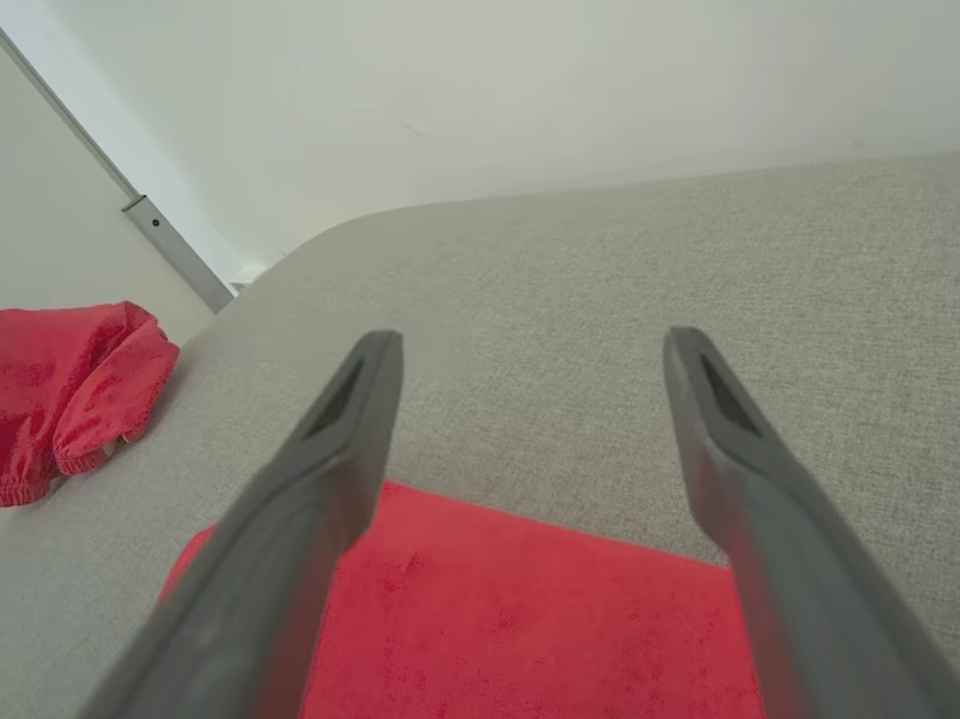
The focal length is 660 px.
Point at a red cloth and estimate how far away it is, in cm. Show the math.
Position in the image: (27, 385)
Edge pixels: (1, 310), (39, 498)
Apparent size = √((39 − 1)² + (498 − 310)²) = 192 px
Actual size ≈ 12.5 cm
Depth = focal length × actual size / apparent size = 660 × 12.5 / 192 = 43.0 cm
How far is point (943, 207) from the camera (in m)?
0.264
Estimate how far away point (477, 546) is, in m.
0.209
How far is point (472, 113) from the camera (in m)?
0.628
